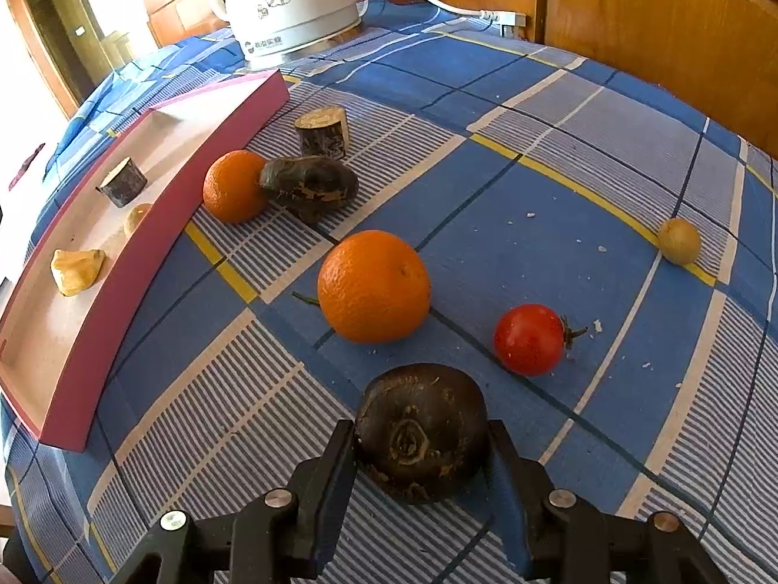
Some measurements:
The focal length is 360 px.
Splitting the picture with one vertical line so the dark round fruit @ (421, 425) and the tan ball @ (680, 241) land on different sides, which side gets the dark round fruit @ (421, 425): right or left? Left
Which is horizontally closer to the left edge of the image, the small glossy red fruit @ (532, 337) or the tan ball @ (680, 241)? The small glossy red fruit
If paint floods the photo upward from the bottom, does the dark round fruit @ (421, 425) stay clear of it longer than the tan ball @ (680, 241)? No
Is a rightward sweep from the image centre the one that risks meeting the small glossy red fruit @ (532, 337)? Yes
